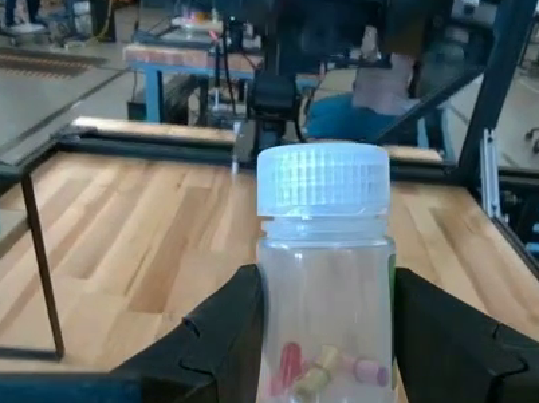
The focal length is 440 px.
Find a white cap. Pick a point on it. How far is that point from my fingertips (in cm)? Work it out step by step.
Where the fingertips would meet: pixel (333, 289), depth ≈ 11.0 cm
White cap: pixel (322, 178), depth ≈ 9.6 cm
Forward = object depth - fingertip depth = 9.6 - 11.0 = -1.4 cm
Right of the fingertips ≈ -0.4 cm
Down from the fingertips ≈ -2.7 cm
Straight-line distance = √(forward² + right² + down²) = √((-1.4)² + (-0.4)² + (-2.7)²) = 3.1 cm
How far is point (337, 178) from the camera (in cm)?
9.6
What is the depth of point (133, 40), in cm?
175.5
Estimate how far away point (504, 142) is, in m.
3.528
